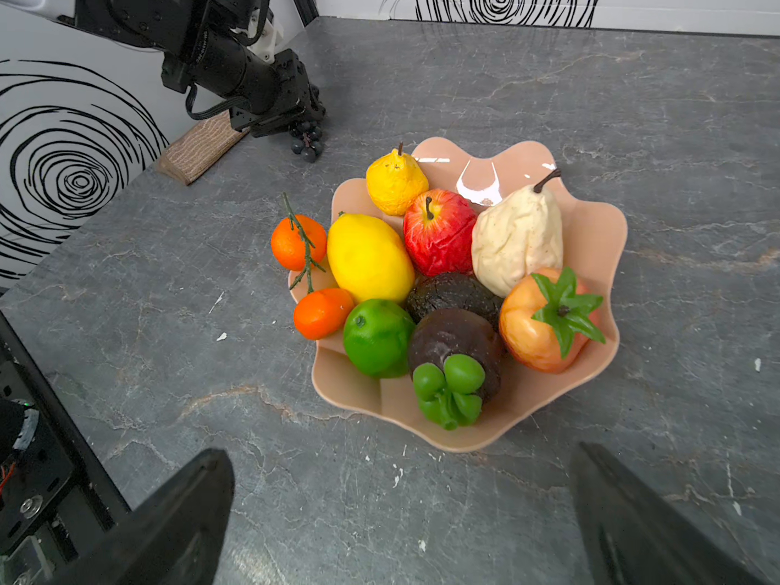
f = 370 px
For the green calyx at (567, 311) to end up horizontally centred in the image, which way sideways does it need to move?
left
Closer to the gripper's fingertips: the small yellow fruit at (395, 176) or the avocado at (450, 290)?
the avocado
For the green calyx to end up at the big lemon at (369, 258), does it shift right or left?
left
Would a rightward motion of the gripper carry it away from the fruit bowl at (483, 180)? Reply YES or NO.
NO
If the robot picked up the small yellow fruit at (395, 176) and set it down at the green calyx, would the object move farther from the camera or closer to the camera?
closer
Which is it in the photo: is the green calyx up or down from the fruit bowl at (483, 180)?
down
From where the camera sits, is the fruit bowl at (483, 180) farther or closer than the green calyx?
farther
